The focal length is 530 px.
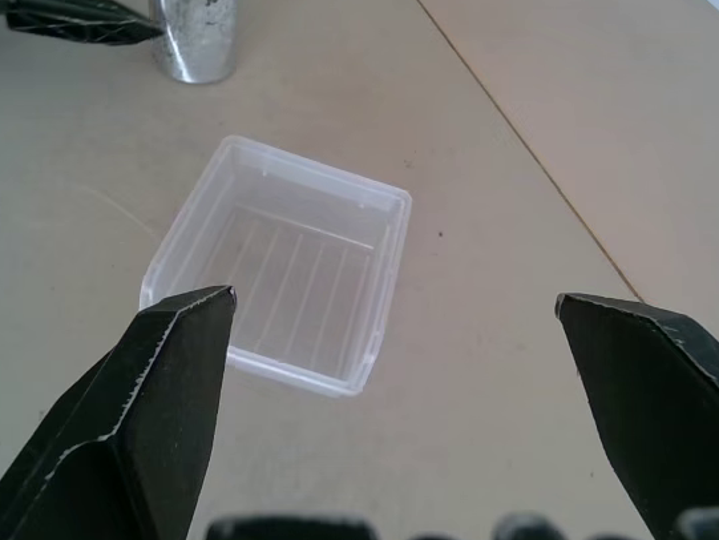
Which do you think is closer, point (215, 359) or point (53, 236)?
point (215, 359)

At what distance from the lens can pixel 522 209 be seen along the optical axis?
0.372m

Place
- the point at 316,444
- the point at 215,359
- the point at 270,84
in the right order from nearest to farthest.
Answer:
1. the point at 215,359
2. the point at 316,444
3. the point at 270,84

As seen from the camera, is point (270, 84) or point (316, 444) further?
point (270, 84)

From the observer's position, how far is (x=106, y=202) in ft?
0.975

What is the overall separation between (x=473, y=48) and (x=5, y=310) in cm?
41.3

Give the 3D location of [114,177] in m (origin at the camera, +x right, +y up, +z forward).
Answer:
(-0.145, 0.055, 0.307)

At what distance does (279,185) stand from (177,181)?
69mm

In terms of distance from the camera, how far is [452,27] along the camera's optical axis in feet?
1.566

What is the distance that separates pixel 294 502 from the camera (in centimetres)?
23.7

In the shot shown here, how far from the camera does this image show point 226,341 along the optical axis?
101 mm

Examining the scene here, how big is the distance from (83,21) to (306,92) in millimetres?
154

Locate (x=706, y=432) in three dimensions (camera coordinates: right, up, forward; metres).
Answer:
(0.043, -0.020, 0.066)

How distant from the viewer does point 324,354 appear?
27.5cm

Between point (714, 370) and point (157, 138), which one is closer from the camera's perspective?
point (714, 370)

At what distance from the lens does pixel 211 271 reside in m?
0.284

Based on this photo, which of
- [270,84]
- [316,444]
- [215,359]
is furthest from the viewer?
[270,84]

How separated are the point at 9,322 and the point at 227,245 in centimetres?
11.2

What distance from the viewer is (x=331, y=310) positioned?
0.293m

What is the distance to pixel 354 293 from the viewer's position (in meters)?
0.303

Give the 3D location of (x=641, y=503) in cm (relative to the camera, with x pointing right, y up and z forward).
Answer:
(4.2, -3.5, 7.8)

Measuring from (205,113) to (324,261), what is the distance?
13.8cm

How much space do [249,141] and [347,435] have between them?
0.160m
